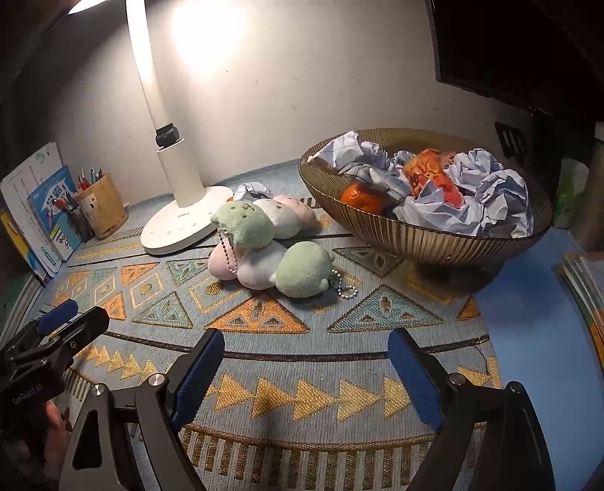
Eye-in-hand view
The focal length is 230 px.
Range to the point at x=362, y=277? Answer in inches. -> About 7.5 in
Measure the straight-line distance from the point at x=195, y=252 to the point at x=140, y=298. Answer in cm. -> About 8.7 cm
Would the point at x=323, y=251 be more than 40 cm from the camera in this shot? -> No
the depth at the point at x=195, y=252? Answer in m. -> About 0.254 m
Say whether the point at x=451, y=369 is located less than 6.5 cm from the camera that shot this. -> No
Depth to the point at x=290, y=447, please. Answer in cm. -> About 10.5 cm
